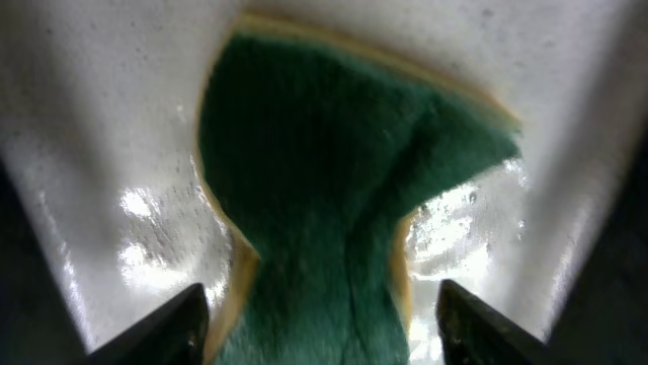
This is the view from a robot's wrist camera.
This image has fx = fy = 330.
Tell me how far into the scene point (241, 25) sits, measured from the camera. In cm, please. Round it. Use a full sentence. The distance between the camera and point (241, 25) comes out to 8 centimeters.
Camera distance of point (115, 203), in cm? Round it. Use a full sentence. The depth at point (115, 203) is 10 centimeters.
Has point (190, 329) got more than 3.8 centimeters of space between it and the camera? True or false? true
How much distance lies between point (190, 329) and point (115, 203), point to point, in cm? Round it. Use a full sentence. In the real scene, point (190, 329) and point (115, 203) are separated by 5 centimeters, point to point.
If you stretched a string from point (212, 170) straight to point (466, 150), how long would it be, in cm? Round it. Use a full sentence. As the crow flies, point (212, 170) to point (466, 150) is 8 centimeters.
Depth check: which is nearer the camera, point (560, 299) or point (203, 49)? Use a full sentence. Comparing how far point (560, 299) and point (203, 49) are from the camera, the nearer is point (203, 49).
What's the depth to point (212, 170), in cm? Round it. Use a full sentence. The camera is separated from point (212, 170) by 10 centimeters.
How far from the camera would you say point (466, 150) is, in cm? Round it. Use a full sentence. As far as I can tell, point (466, 150) is 10 centimeters from the camera.
